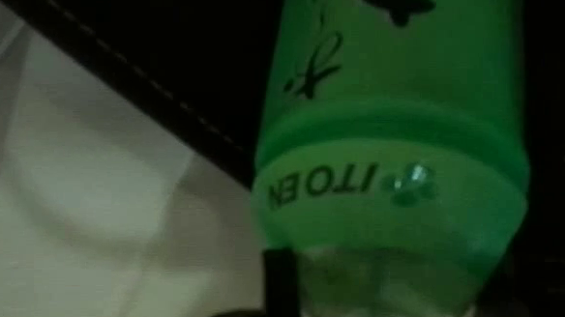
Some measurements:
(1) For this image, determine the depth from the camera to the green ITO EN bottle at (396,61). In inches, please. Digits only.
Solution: 6.4
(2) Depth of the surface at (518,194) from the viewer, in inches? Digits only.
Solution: 6.2
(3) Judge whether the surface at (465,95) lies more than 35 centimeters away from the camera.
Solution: Nope.
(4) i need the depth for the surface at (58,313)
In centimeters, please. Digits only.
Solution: 22.2
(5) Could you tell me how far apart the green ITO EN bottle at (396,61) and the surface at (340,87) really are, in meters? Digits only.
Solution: 0.014
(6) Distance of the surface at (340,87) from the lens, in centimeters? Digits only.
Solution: 16.3
